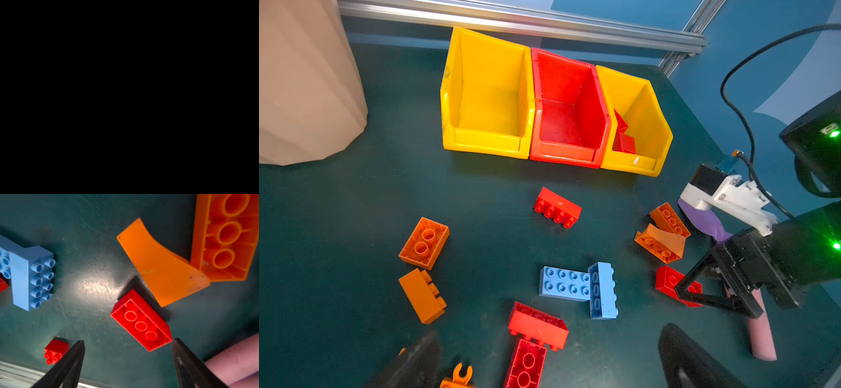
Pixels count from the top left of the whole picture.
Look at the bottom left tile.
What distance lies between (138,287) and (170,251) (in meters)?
0.054

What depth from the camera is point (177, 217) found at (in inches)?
3.53

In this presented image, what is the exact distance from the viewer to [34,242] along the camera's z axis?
116mm

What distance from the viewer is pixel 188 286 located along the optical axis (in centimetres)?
8.5

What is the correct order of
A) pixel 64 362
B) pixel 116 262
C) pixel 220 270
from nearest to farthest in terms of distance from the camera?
pixel 64 362, pixel 220 270, pixel 116 262

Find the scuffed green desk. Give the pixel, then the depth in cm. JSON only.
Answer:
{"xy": [86, 288], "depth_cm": 13.4}

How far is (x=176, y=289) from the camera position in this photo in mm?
87

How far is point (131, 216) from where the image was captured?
0.093 metres

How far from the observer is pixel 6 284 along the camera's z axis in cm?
14.7

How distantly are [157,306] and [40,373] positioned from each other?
32.7cm

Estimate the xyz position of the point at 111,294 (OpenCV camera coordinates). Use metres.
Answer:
(-0.023, 0.004, 0.133)

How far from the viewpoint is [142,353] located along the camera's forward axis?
0.173m

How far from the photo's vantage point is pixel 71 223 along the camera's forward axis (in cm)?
10.2

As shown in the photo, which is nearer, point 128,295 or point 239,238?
point 239,238

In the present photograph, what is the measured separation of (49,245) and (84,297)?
69 millimetres

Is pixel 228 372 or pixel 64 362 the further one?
pixel 228 372

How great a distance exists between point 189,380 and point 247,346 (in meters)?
0.080

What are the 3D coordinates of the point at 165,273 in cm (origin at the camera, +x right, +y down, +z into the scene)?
(2.7, -1.3, 8.2)
